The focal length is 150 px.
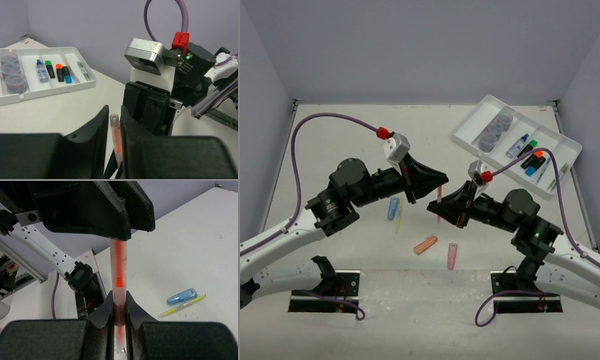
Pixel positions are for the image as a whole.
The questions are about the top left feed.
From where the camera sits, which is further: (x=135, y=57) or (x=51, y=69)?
(x=51, y=69)

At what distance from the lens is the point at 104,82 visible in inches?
28.66

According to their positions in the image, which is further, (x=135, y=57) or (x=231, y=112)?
(x=231, y=112)

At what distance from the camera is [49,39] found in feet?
2.643

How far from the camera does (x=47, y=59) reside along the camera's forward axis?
700 mm

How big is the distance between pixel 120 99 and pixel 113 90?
0.200 ft

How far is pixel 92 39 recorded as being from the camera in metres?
0.723

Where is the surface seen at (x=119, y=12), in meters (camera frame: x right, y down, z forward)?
(-0.011, -0.329, 0.611)

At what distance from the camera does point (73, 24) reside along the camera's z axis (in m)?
0.707

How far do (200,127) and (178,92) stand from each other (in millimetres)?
591

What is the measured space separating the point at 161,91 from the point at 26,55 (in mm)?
707

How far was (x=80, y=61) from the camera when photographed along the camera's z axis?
29.97 inches

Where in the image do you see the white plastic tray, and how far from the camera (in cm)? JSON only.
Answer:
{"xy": [74, 86], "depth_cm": 60.4}

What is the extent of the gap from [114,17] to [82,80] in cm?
31.8

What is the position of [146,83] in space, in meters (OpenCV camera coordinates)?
(0.033, -0.010, 0.195)

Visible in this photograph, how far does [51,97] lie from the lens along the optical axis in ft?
1.858

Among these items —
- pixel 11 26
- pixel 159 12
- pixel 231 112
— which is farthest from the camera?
pixel 231 112

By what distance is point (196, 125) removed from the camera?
0.728 meters
